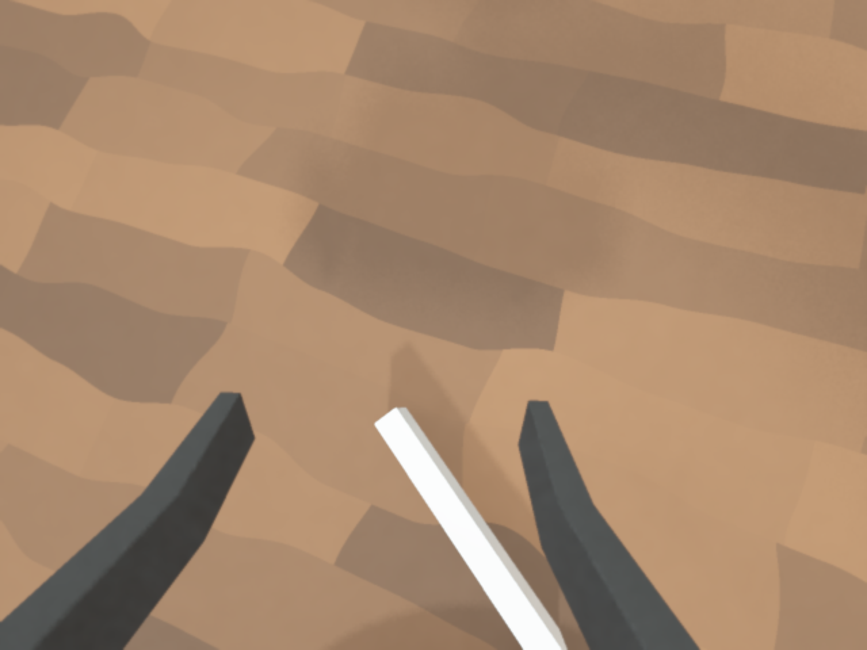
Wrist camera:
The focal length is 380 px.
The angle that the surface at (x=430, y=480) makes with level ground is 0°.
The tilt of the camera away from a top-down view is 13°.
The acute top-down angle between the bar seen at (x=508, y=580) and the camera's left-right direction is 54°.
